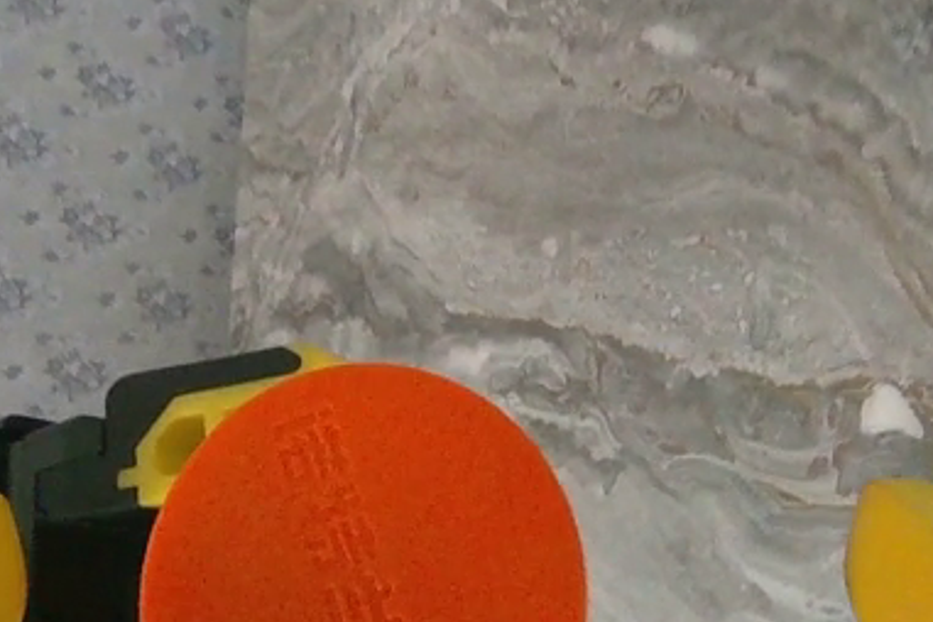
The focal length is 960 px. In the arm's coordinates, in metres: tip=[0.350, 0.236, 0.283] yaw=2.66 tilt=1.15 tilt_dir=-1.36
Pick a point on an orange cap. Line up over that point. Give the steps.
Orange cap: at (363, 593)
Where the gripper would land: (603, 528)
Error right in the picture: about -0.017 m
Error up in the picture: about -0.006 m
Picture right, in the arm's axes = (cos(yaw), sin(yaw)) = (cos(2.66), sin(2.66)) = (-0.886, 0.463)
Picture up, in the arm's axes = (-sin(yaw), cos(yaw)) = (-0.463, -0.886)
Move = error right * picture right + error up * picture up = -0.017 * (-0.886, 0.463) + (-0.006) * (-0.463, -0.886) = (0.018, -0.003) m
New position = tip + move = (0.350, 0.236) + (0.018, -0.003) = (0.368, 0.233) m
Length of the move = sqrt(0.018^2 + (-0.003)^2) = 0.018 m
Lined up before moving (within 0.02 m)? 0.018 < 0.02, so yes
